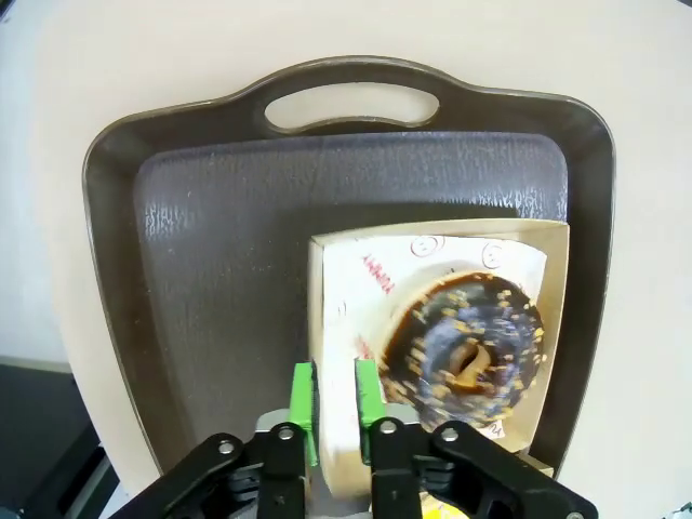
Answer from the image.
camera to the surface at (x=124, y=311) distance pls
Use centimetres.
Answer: 20.1
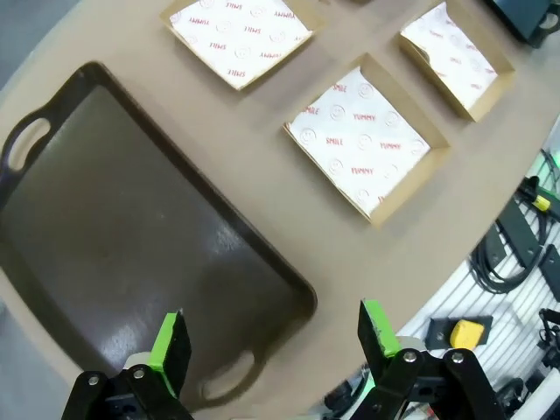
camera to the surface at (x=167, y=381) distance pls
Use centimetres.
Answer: 9.8
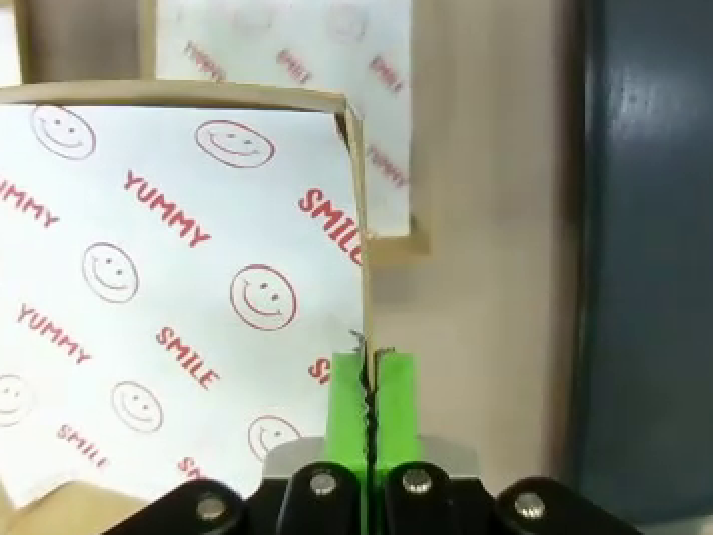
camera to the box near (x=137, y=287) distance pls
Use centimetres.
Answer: 17.9
